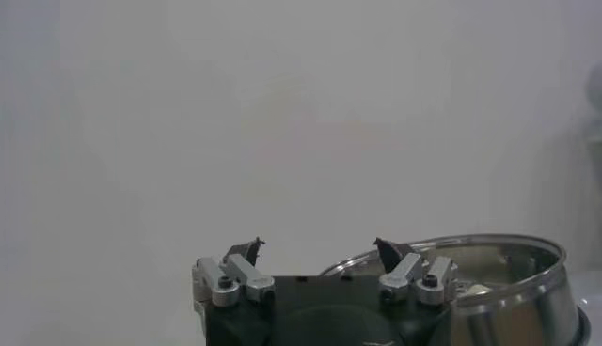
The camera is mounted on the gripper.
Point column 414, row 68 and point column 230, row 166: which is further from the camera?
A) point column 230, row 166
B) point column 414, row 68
B)
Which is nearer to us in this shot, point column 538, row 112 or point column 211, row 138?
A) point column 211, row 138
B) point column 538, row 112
A)
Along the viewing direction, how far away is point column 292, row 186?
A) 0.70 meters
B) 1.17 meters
A)
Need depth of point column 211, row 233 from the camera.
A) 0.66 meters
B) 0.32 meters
A)
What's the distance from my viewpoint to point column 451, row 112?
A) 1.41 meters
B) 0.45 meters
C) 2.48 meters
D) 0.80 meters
D)
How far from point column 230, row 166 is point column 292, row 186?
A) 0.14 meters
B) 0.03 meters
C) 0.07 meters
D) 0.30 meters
A)
